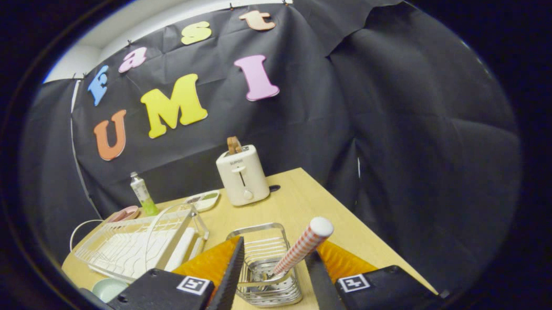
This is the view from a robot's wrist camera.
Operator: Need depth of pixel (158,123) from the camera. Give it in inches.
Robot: 28.0 in
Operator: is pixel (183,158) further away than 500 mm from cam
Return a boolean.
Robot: True
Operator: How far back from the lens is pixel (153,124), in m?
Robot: 0.707 m
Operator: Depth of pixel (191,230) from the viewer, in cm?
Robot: 33.3 cm
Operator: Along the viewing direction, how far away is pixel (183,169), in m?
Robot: 0.751 m
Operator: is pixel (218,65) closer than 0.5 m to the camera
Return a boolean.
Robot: False
